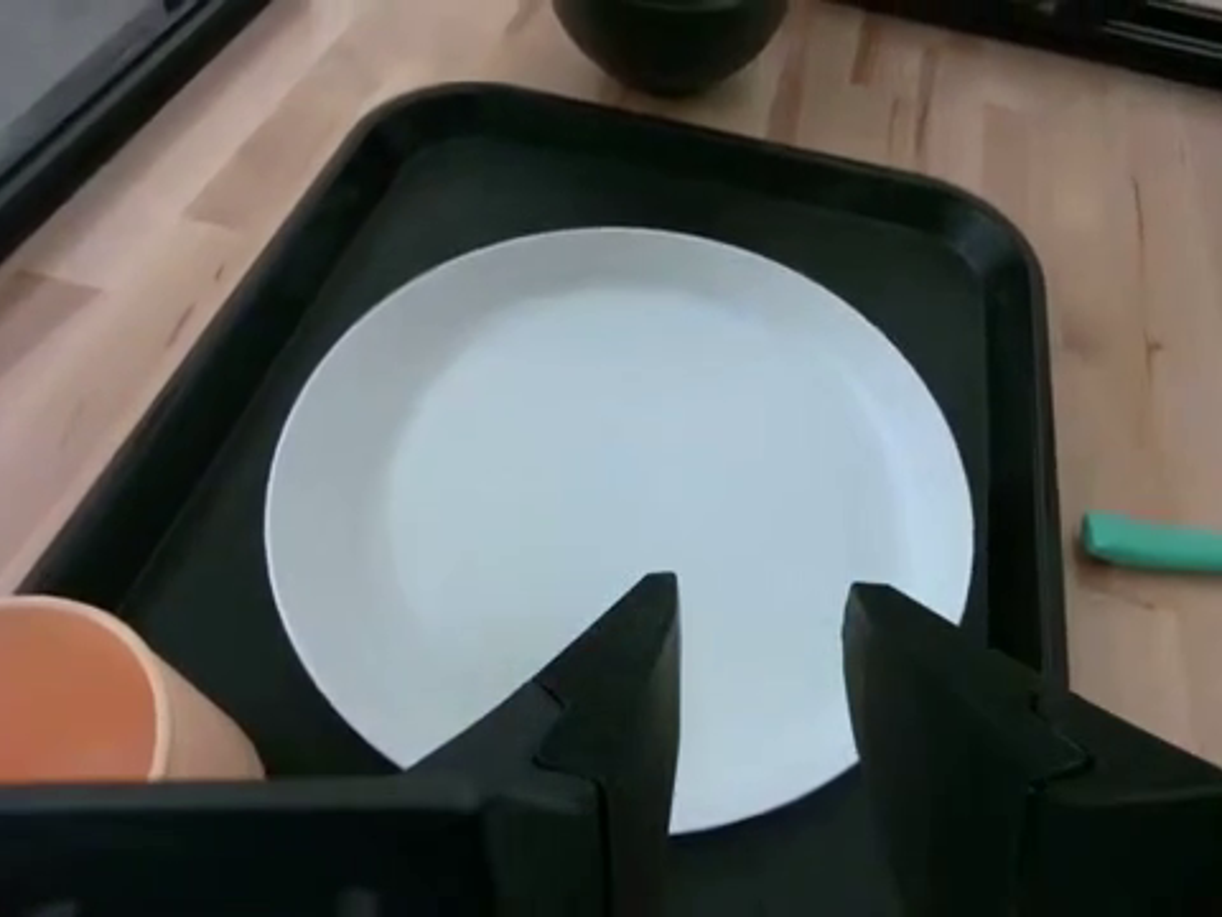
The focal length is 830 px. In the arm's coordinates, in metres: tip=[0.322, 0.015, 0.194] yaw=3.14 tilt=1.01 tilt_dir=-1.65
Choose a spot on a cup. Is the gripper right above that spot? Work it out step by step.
Cup: pixel (8, 701)
Spot straight below the gripper: (652, 893)
Gap right in the picture ≈ -0.171 m
Gap up in the picture ≈ 0.029 m
Picture right, in the arm's axes = (cos(yaw), sin(yaw)) = (cos(3.14), sin(3.14)) = (-1.000, 0.002)
Picture up, in the arm's axes = (-sin(yaw), cos(yaw)) = (-0.002, -1.000)
Move = gap right × picture right + gap up × picture up = -0.171 × (-1.000, 0.002) + 0.029 × (-0.002, -1.000) = (0.171, -0.029) m
New position = tip + move = (0.322, 0.015) + (0.171, -0.029) = (0.493, -0.014) m
Length of the move = √(0.171² + (-0.029)²) = 0.173 m
Lined up (within 0.02 m)? 0.173 ≥ 0.02, so no
